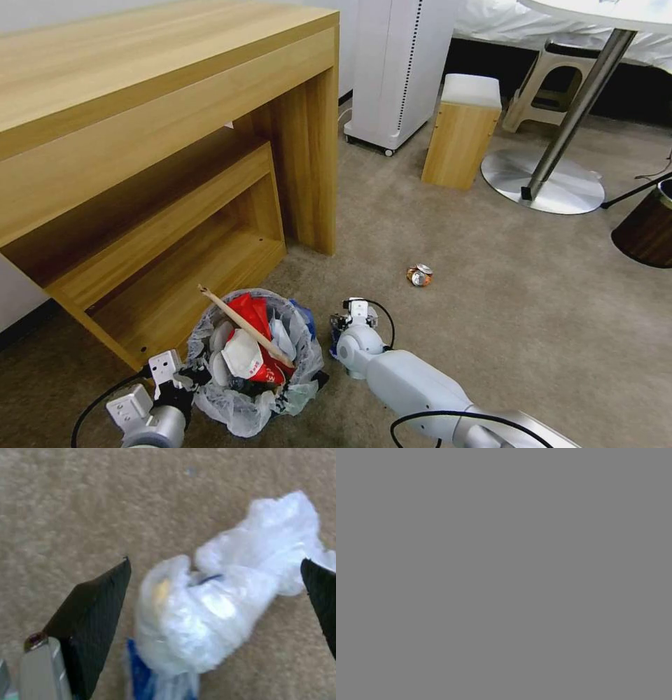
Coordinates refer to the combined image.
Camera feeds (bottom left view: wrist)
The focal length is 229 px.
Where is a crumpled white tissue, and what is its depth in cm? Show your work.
Position in the image: (234, 586)
Endpoints: (137, 648), (318, 528)
Apparent size = √((318 - 137)² + (648 - 528)²) = 217 px
Actual size ≈ 14.3 cm
Depth = focal length · actual size / apparent size = 229 · 14.3 / 217 = 15.1 cm
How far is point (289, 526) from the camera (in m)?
0.161
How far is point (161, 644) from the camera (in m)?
0.131
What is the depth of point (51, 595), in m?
0.183
